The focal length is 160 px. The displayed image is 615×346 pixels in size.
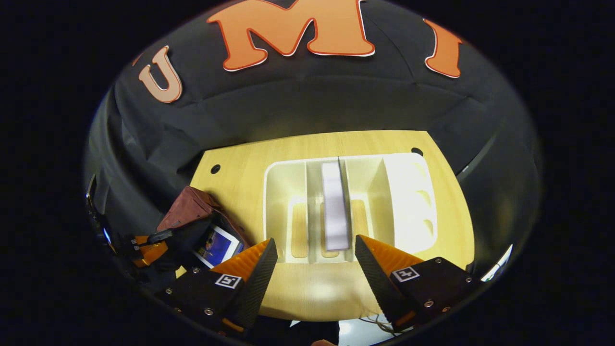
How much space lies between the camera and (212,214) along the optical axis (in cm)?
37.7

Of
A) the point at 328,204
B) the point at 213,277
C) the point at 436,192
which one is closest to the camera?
the point at 213,277

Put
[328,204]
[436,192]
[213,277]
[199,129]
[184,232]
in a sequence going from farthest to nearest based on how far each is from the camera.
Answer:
[199,129] > [436,192] > [184,232] > [328,204] > [213,277]

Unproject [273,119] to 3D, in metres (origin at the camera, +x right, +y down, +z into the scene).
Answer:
(-0.123, -0.227, 0.493)

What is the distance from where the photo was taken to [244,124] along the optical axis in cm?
50.8

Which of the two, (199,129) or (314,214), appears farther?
(199,129)

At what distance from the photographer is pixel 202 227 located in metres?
0.349

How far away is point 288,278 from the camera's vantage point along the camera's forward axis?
0.328 m

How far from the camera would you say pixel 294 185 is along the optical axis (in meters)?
0.396

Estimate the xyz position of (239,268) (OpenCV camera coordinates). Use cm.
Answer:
(-4.9, 7.5, 8.4)

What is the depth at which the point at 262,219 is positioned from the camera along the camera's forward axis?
0.443 m

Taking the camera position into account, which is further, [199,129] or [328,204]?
[199,129]

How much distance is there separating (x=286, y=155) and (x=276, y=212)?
291 mm

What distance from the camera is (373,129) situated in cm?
56.5

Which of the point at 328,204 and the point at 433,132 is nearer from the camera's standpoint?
the point at 328,204

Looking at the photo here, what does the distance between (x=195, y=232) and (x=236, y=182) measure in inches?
10.75

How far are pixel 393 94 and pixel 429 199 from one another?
349 mm

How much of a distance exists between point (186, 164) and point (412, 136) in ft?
3.617

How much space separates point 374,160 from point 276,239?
0.298 meters

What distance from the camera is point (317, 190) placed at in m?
0.405

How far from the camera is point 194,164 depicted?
657 millimetres

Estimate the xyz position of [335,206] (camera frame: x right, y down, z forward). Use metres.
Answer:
(0.036, 0.046, 0.204)

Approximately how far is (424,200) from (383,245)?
0.219 metres
